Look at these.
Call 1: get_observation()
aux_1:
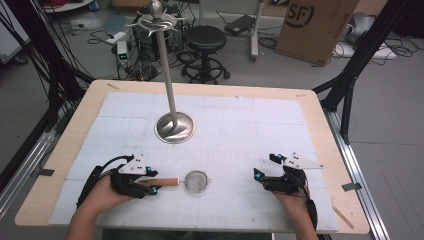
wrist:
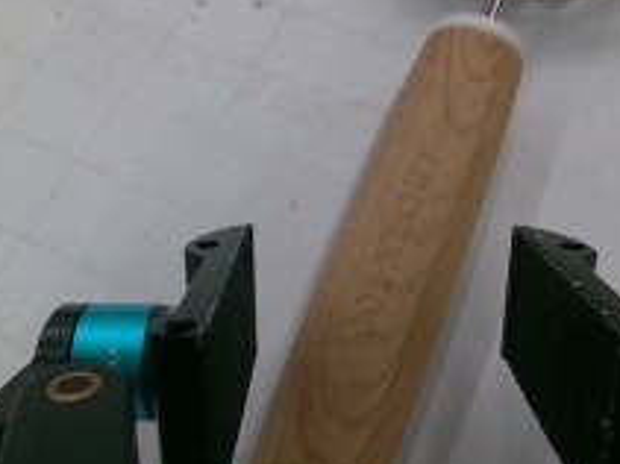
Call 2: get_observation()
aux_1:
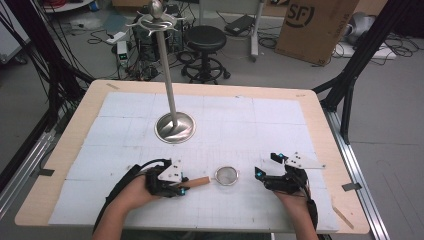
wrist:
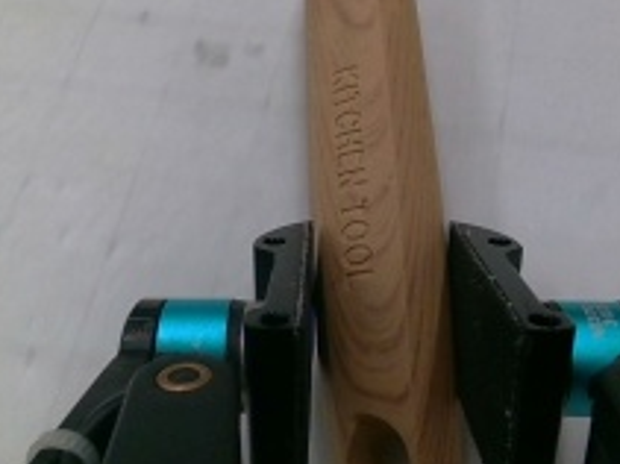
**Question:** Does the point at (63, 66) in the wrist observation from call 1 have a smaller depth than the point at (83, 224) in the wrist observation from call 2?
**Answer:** No

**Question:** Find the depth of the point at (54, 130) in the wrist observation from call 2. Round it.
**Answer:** About 14cm

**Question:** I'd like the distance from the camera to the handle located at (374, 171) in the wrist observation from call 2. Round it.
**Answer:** About 9cm

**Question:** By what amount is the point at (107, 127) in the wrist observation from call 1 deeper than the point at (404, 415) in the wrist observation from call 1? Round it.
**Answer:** About 4cm

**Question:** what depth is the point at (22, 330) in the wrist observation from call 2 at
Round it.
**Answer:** About 12cm

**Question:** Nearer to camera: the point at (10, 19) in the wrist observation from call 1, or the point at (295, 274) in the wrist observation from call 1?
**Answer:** The point at (295, 274) in the wrist observation from call 1

